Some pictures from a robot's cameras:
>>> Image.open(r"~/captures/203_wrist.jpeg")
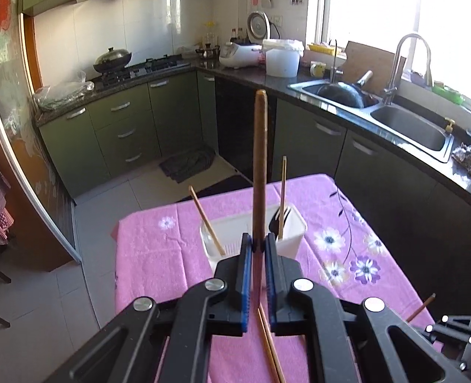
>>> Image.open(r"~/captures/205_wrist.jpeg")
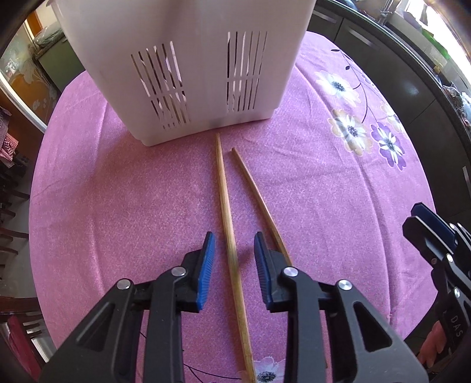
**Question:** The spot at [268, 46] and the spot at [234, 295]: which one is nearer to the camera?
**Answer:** the spot at [268, 46]

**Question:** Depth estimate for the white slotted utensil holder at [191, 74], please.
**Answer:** 3.6 in

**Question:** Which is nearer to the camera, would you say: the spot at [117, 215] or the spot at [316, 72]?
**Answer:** the spot at [117, 215]

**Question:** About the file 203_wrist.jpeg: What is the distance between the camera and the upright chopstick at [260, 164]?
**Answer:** 4.1 in

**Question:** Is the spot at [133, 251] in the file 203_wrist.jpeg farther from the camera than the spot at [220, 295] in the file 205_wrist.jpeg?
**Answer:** yes

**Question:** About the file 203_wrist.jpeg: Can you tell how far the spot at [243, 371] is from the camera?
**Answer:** 11.3 in

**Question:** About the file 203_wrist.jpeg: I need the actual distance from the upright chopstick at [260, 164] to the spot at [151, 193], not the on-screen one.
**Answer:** 67.5 in

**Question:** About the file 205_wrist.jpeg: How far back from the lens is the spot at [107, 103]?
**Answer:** 6.9 in

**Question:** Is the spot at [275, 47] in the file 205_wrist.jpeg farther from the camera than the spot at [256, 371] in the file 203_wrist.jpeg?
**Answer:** no

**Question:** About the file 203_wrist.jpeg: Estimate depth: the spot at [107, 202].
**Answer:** 63.5 in

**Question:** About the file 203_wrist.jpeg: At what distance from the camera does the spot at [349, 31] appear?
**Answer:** 43.2 in

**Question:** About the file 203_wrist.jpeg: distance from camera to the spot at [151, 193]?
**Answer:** 66.4 in

